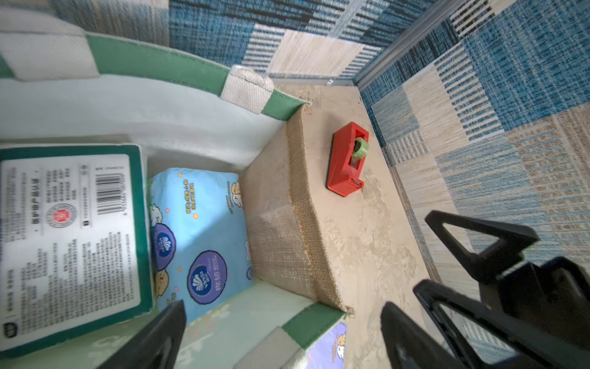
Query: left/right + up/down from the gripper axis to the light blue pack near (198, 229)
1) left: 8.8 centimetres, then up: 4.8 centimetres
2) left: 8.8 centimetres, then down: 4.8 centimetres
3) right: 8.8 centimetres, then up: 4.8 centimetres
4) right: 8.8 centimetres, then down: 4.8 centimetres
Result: 2
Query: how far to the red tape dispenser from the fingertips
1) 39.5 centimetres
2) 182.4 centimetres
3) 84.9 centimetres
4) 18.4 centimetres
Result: 1
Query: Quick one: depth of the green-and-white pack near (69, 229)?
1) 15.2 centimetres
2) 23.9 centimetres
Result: 1
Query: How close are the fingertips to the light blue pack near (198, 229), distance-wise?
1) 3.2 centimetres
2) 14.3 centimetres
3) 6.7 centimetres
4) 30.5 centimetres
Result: 2
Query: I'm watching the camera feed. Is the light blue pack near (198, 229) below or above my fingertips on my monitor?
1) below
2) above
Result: 2
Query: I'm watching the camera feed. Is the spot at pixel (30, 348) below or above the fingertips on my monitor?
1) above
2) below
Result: 2
